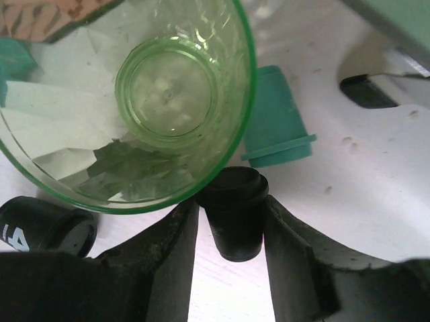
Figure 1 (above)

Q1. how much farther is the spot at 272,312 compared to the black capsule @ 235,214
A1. Approx. 4.4 cm.

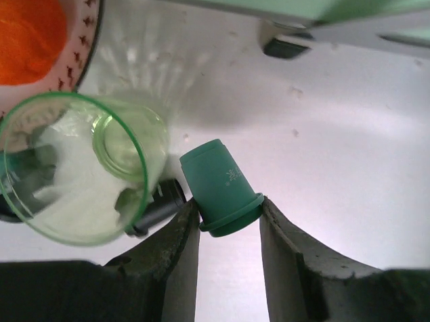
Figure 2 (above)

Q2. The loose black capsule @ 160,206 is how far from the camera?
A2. Approx. 17.5 cm.

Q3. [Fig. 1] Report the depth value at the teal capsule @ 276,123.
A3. Approx. 11.1 cm.

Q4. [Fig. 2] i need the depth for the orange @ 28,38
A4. Approx. 13.7 cm.

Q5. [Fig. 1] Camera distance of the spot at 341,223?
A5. Approx. 14.7 cm.

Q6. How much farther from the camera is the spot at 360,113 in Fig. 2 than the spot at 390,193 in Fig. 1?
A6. 2.8 cm.

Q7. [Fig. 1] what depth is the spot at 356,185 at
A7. Approx. 14.2 cm.

